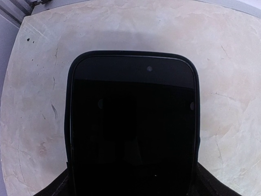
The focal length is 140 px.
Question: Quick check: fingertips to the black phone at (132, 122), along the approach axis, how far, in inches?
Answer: Approximately 0.4 inches.

